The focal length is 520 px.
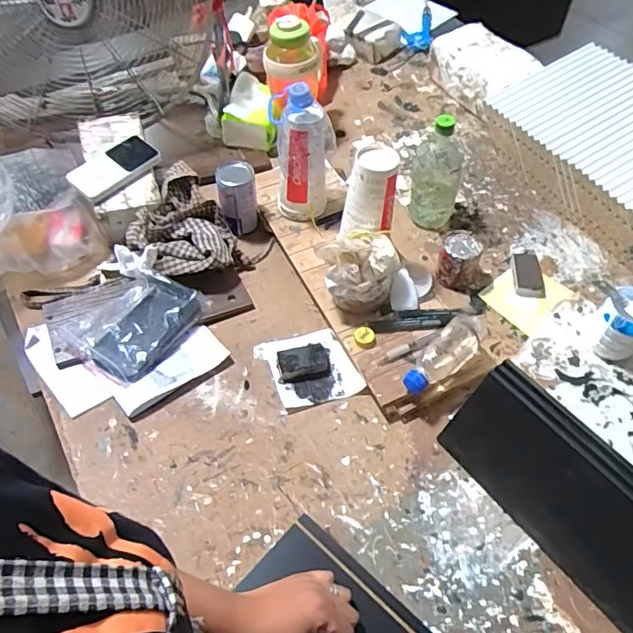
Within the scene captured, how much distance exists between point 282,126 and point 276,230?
0.183 meters

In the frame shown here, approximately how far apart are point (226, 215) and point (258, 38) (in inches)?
23.93

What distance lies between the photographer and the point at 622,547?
58.1cm

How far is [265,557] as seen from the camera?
61.6 centimetres

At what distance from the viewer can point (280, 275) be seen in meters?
0.922

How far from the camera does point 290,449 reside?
714mm

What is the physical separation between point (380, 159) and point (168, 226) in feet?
1.203

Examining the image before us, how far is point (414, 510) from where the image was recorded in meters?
0.671

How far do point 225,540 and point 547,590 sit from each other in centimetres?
39.2

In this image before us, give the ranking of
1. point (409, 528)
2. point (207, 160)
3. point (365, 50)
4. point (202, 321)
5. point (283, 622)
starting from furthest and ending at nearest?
point (365, 50) → point (207, 160) → point (202, 321) → point (409, 528) → point (283, 622)

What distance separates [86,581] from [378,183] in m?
0.625

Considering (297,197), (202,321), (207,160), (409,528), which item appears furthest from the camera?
(207,160)

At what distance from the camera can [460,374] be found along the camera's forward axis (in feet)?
2.553

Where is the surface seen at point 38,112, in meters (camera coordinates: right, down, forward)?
(-0.654, -0.481, 1.221)

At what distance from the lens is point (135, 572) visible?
0.286m

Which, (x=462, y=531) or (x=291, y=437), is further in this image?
(x=291, y=437)

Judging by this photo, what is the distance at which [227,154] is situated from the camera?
114.2 cm

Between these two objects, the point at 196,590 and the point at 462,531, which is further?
the point at 462,531

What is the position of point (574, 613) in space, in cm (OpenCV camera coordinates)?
(30.2, 34.8, 60.7)

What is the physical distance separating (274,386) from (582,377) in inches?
16.68

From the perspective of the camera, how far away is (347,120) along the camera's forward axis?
4.058 ft

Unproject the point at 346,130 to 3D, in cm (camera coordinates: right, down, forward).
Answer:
(7.1, -43.7, 121.9)

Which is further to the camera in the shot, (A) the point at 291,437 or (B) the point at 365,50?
(B) the point at 365,50
